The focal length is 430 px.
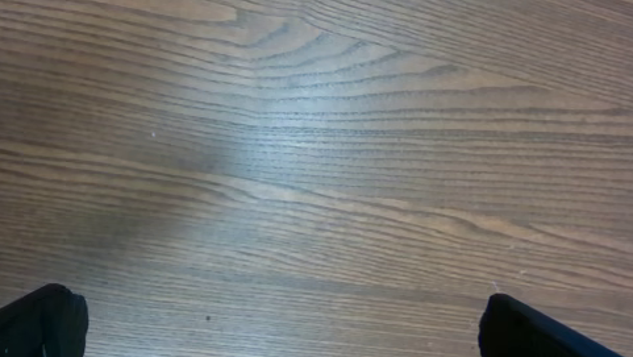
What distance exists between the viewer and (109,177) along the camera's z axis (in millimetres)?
291

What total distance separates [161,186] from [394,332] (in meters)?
0.230

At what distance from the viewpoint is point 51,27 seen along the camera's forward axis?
10.53 inches

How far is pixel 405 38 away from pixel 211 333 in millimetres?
278

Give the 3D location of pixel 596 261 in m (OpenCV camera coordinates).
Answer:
(0.265, 0.078, 0.432)

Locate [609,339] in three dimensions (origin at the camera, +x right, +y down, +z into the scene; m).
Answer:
(0.286, 0.156, 0.450)

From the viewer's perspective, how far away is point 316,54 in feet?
1.065

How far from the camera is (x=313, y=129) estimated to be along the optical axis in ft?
1.088

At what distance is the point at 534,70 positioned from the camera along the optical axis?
0.385 m

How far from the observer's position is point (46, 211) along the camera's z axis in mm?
282

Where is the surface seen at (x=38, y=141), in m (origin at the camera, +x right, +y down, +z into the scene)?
(-0.190, -0.025, 0.274)

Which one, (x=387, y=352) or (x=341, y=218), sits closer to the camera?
(x=341, y=218)

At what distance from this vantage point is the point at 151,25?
287mm

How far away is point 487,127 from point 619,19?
166 mm

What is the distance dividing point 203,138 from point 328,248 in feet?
0.432

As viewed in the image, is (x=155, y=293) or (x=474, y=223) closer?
(x=155, y=293)

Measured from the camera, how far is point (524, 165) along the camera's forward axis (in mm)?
394

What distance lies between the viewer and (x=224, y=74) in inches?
12.05

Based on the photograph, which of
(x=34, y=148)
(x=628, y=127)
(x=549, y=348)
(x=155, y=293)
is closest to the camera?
(x=549, y=348)

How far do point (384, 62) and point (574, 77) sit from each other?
0.185m

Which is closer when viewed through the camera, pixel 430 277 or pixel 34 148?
pixel 34 148

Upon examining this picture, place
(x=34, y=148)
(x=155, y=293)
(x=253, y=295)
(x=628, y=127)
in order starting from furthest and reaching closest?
1. (x=628, y=127)
2. (x=253, y=295)
3. (x=155, y=293)
4. (x=34, y=148)

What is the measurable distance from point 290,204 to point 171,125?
0.353ft
